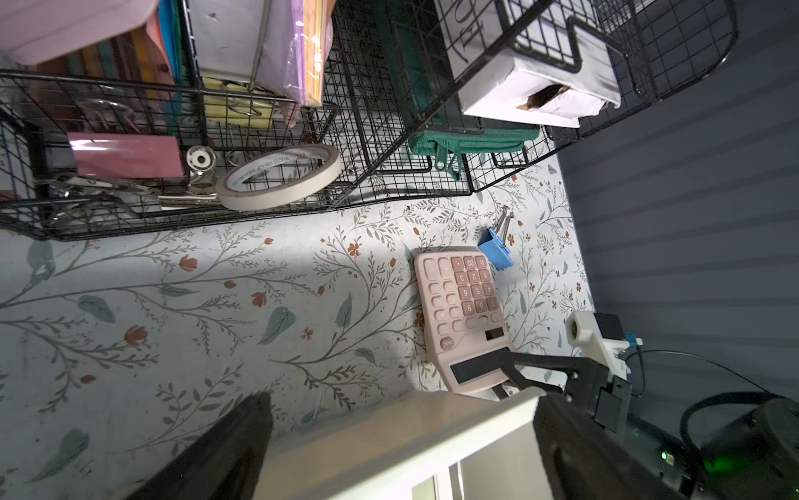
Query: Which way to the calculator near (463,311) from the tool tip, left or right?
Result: Right.
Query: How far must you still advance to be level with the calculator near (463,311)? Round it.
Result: Approximately 19 cm.
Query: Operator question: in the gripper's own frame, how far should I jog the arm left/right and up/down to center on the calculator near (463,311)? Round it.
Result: Right by 7 cm and down by 11 cm.
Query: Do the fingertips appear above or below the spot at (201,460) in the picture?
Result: Above.
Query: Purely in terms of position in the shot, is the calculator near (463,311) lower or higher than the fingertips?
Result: Higher.
